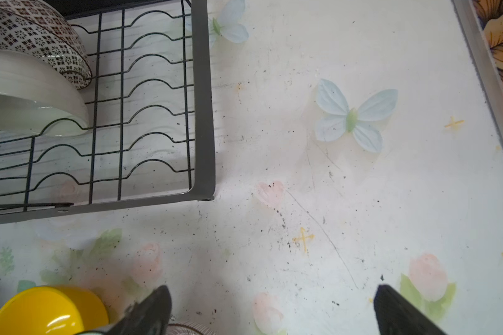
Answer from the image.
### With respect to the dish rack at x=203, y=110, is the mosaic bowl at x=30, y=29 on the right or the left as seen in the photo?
left

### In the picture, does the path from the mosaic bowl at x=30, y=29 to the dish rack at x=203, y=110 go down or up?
down

